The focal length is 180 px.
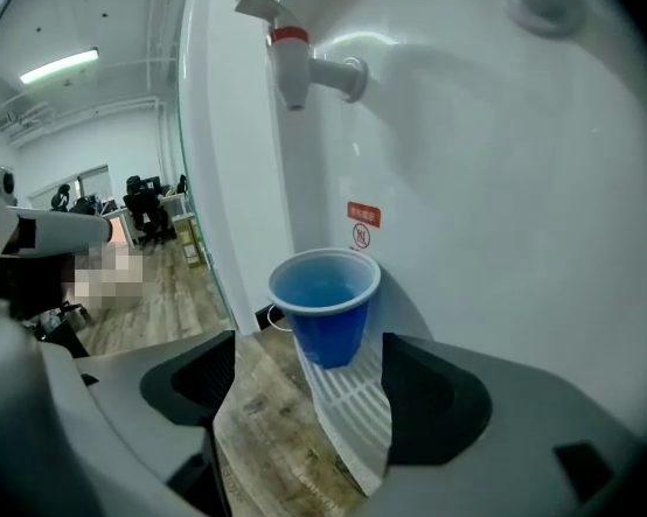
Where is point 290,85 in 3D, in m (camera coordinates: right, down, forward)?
(-0.015, -0.091, 0.068)

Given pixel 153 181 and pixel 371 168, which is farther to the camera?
pixel 153 181

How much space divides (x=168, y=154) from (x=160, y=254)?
2301 millimetres

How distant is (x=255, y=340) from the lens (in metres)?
0.682

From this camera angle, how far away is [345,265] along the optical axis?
13.6cm

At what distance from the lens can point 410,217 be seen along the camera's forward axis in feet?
0.300

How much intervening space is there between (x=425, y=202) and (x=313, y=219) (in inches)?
4.29

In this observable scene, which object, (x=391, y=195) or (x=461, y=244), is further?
(x=391, y=195)

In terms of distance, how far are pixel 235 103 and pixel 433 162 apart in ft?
2.196

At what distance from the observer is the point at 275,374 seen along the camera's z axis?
545 mm

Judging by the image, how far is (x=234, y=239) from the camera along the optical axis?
0.569 meters

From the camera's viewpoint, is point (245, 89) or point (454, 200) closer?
point (454, 200)

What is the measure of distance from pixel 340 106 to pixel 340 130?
18 mm

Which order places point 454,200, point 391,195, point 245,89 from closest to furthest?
point 454,200
point 391,195
point 245,89

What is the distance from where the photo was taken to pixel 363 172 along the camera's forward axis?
110 millimetres

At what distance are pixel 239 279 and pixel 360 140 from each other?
0.649 meters

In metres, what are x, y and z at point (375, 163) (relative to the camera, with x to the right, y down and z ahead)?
(0.033, -0.058, 0.100)

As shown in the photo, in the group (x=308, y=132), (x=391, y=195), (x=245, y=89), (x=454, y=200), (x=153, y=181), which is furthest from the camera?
(x=153, y=181)

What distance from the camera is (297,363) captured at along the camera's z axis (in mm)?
586

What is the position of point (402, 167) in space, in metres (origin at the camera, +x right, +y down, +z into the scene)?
(0.043, -0.048, 0.085)

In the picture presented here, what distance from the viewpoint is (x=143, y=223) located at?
197.3cm

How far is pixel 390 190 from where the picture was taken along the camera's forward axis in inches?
3.81

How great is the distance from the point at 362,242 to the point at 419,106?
0.093 m
